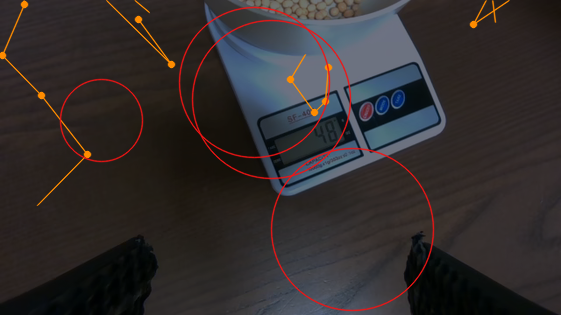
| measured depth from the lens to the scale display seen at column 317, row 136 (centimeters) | 21.6 |
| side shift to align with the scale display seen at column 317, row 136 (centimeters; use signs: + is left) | -2.7 |
